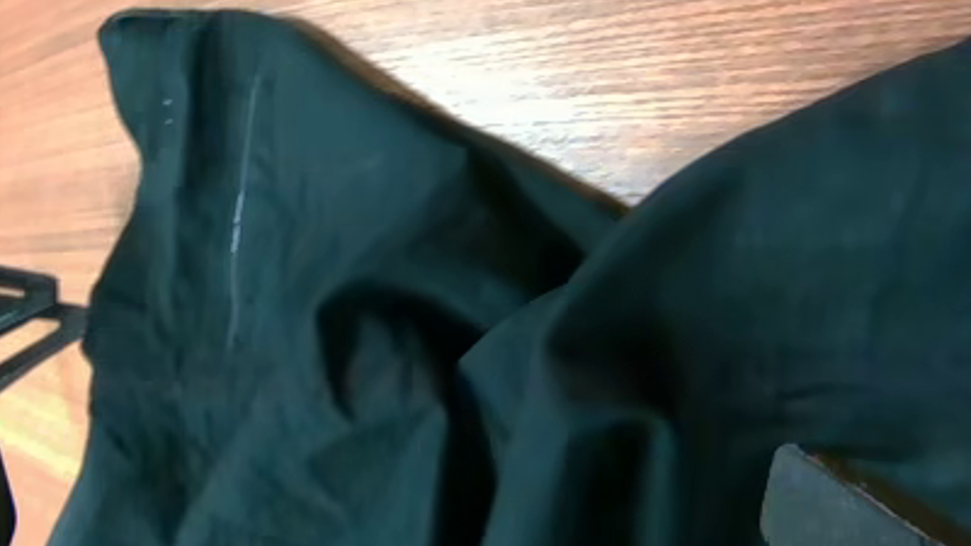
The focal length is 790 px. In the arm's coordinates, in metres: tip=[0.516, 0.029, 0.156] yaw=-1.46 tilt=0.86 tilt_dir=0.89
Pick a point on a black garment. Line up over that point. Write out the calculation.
Black garment: at (457, 379)
Where the gripper would land: (773, 385)
Error right in the image ≈ -0.109 m
Error up in the image ≈ -0.005 m
Image right, in the arm's axes = (cos(yaw), sin(yaw)) = (cos(-1.46), sin(-1.46)) = (0.111, -0.994)
Image up, in the arm's axes = (-sin(yaw), cos(yaw)) = (0.994, 0.111)
Move = error right * image right + error up * image up = -0.109 * (0.111, -0.994) + (-0.005) * (0.994, 0.111) = (-0.017, 0.108) m
New position = tip + move = (0.516, 0.029) + (-0.017, 0.108) = (0.499, 0.137) m
Length of the move = sqrt((-0.017)^2 + 0.108^2) = 0.109 m
Lined up to begin with (within 0.02 m)? 0.109 >= 0.02, so no
